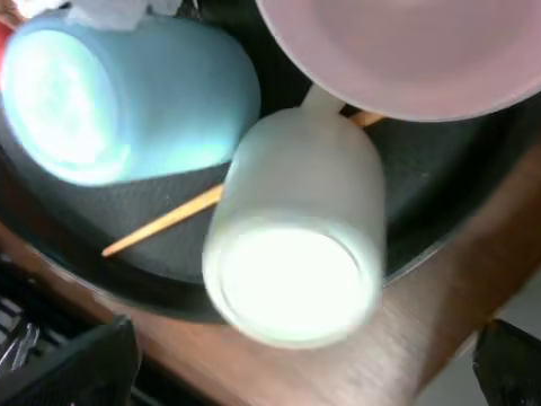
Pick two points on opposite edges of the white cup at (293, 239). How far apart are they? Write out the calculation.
Actual size ≈ 9.5 cm
Opposite edges: (293, 108), (293, 347)
Size in pixels = 347 - 108 = 239 px
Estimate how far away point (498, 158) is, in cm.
15.9
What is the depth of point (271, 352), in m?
0.239
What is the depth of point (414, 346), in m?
0.212
